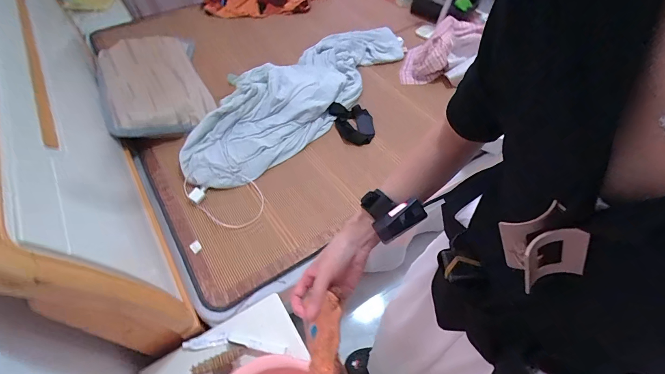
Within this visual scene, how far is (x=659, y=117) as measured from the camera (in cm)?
18.3

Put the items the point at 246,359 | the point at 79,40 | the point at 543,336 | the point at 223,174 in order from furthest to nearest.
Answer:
the point at 79,40 > the point at 223,174 > the point at 246,359 > the point at 543,336

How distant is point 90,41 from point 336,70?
1.57 metres

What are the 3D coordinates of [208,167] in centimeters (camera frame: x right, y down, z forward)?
(-45.4, -7.2, 119.1)

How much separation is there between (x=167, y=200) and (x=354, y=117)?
0.79 meters

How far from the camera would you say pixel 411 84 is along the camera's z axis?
4.832ft

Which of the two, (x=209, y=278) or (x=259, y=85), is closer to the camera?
(x=209, y=278)

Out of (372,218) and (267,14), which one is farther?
(267,14)

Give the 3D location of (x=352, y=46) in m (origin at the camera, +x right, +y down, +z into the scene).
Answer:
(0.100, -0.713, 1.641)

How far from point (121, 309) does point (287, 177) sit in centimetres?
73.1

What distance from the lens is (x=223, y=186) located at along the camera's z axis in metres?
1.17

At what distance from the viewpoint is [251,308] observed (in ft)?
2.96

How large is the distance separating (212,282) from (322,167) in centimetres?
60.7

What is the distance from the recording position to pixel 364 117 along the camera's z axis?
1346mm

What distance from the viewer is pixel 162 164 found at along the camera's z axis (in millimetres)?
1281

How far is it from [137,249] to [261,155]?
0.51 m

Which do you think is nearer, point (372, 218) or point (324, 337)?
point (324, 337)

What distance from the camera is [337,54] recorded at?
1.58m

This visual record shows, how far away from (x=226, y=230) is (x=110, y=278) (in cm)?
46.0

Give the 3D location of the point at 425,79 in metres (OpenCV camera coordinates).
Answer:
(0.425, -0.493, 1.486)

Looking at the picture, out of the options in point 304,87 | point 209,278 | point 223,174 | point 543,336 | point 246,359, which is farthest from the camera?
point 304,87

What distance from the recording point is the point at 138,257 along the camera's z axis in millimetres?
1037

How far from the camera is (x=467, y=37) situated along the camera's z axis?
4.831ft
